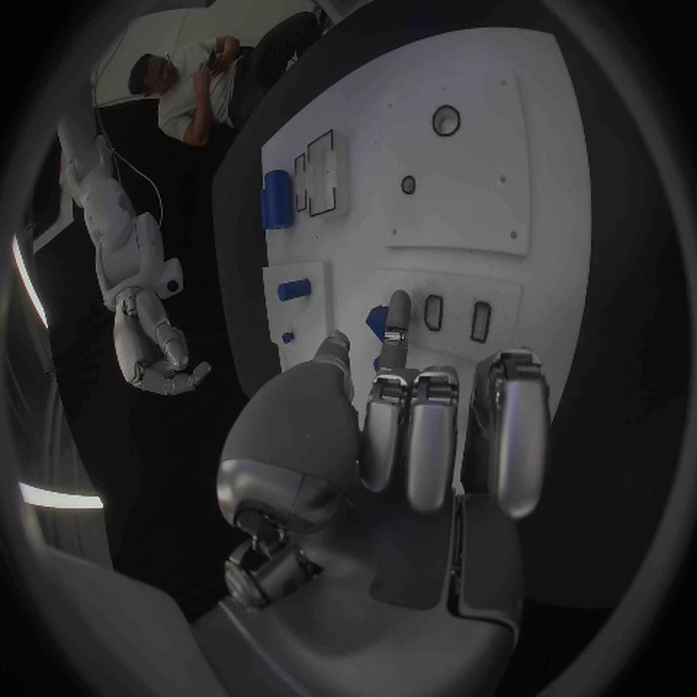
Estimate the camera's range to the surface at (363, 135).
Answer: It's 0.15 m away.
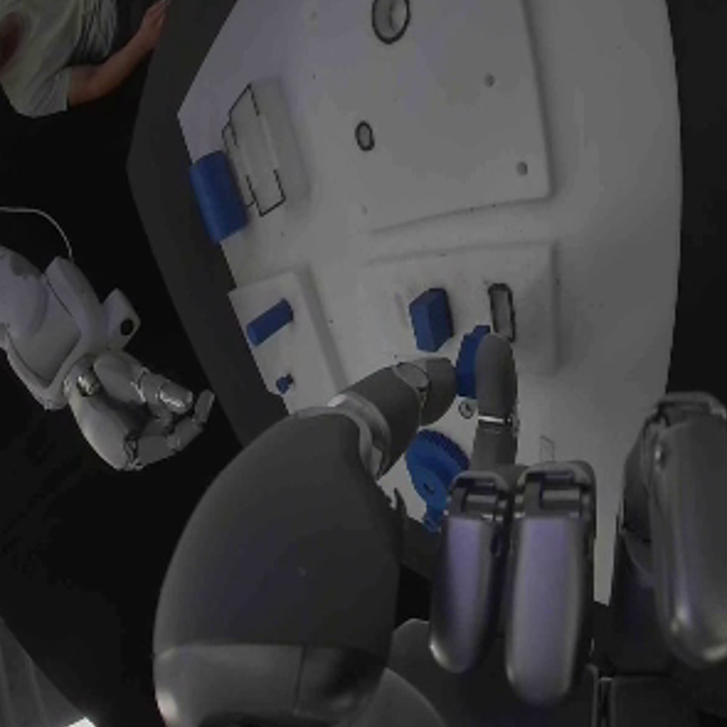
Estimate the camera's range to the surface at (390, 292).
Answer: It's 0.20 m away.
